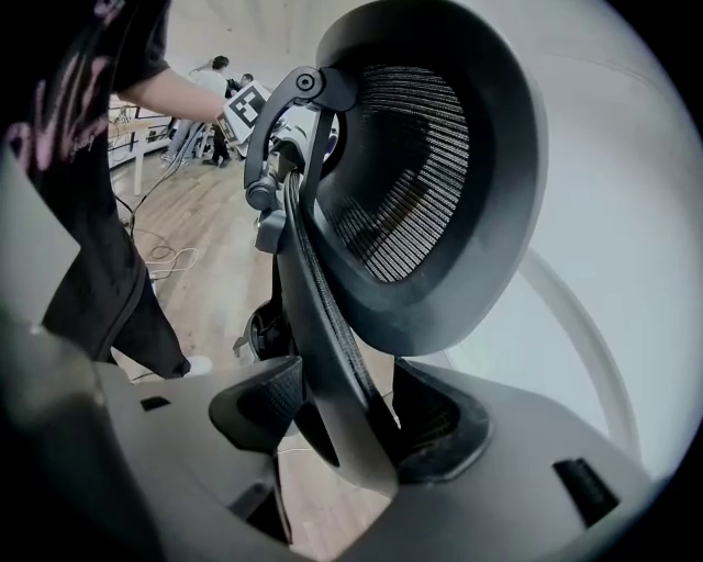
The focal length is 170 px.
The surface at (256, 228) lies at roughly 1.73 m from the camera.
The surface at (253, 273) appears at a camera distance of 1.30 m.
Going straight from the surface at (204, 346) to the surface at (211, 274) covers 0.57 m.
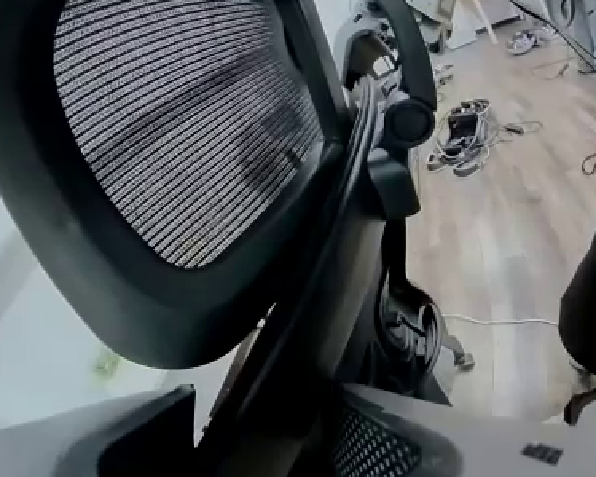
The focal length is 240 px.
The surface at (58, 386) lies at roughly 0.65 m from the camera.
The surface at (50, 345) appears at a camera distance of 0.68 m.
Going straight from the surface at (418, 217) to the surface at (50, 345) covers 2.14 m.
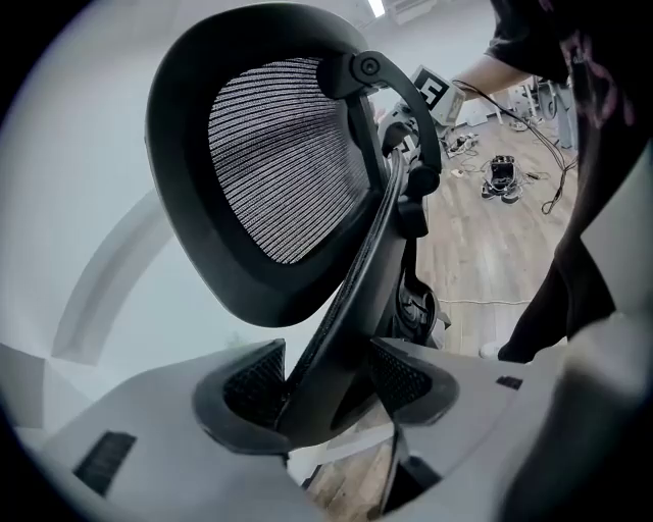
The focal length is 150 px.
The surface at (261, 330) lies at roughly 0.73 m from the camera.
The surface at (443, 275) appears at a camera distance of 1.04 m.
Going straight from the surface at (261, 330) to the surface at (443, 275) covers 1.31 m.
